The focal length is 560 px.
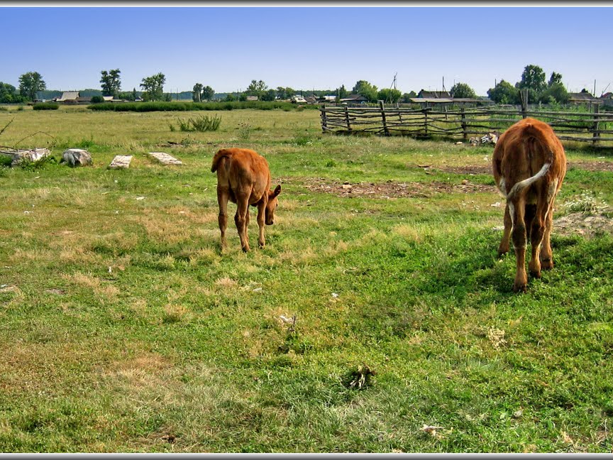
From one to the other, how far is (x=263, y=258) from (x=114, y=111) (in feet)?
214

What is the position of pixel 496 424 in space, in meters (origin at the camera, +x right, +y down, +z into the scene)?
(1.39, 1.42, 4.12)

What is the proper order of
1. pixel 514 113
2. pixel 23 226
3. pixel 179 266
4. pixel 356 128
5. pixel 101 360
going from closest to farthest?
pixel 101 360
pixel 179 266
pixel 23 226
pixel 514 113
pixel 356 128

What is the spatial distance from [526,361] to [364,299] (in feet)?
7.34

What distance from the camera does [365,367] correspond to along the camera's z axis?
4.92 m

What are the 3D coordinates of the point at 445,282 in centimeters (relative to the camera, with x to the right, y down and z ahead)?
(172, 65, 696)

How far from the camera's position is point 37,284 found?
7946 mm

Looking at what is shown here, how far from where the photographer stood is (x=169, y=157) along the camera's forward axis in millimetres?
19655

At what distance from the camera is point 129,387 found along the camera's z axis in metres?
4.87

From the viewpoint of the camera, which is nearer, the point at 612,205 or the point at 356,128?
the point at 612,205

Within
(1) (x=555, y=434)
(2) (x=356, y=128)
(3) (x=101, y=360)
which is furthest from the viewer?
(2) (x=356, y=128)

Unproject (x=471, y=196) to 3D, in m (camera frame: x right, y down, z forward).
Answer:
(3.95, -0.79, 13.51)

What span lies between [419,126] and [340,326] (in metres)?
27.6

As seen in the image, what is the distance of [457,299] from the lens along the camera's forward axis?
6.43m

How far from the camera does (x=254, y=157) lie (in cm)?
957

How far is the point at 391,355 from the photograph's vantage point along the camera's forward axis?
5393 millimetres

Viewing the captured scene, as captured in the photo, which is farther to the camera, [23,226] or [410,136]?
[410,136]

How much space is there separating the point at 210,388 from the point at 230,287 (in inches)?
114

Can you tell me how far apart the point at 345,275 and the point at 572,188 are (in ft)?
27.1

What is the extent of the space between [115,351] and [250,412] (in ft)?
6.80

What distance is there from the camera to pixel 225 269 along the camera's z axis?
27.5ft

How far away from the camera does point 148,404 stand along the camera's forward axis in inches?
180

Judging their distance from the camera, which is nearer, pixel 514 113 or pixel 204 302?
pixel 204 302
